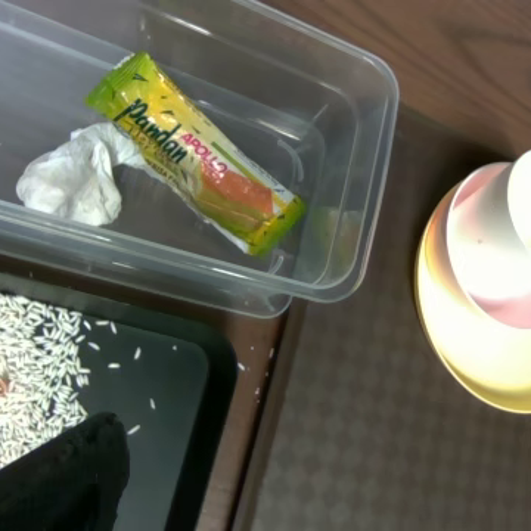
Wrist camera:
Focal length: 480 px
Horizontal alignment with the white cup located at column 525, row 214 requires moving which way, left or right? right
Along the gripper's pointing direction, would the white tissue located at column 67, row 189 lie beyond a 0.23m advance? no
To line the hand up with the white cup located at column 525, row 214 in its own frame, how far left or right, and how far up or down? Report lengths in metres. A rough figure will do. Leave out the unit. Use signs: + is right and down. 0.12, 0.03
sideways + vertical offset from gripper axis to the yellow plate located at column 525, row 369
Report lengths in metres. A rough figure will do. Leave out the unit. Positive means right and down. 0.15, 0.16
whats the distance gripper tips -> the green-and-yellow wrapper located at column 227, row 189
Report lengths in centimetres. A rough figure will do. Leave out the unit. 23
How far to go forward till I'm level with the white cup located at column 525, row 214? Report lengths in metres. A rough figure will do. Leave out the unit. 0.21
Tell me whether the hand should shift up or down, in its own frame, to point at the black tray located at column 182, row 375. down
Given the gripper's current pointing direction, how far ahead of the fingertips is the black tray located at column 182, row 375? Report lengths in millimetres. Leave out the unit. 159
